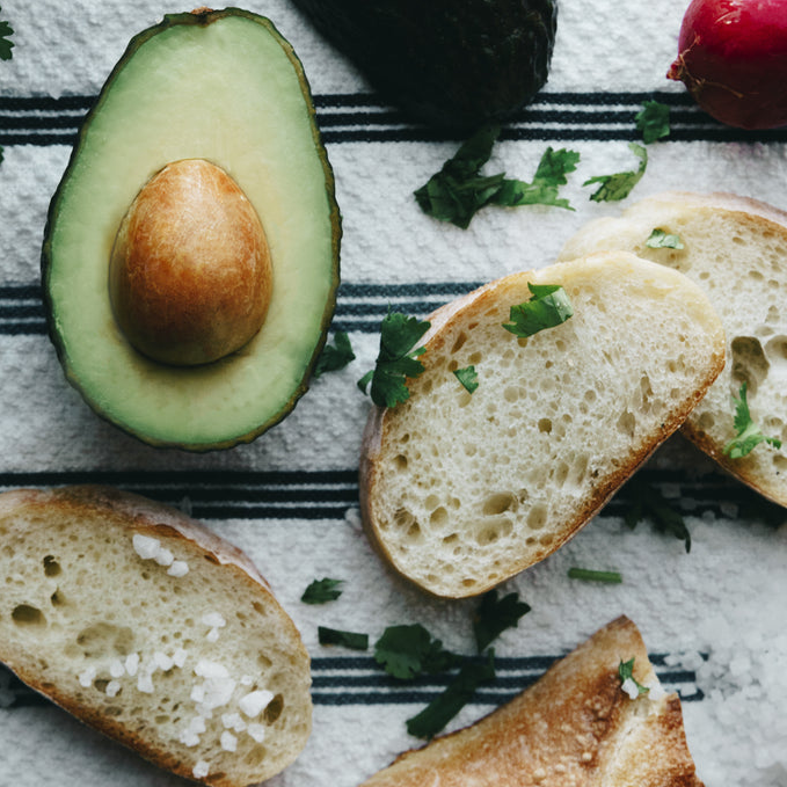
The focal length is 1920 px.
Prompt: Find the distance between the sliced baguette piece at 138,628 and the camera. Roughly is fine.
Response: Approximately 46cm

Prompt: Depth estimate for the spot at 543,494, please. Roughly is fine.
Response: Approximately 46cm

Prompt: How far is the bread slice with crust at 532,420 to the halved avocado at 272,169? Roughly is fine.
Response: Approximately 9cm

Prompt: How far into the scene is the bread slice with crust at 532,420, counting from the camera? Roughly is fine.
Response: Approximately 46cm

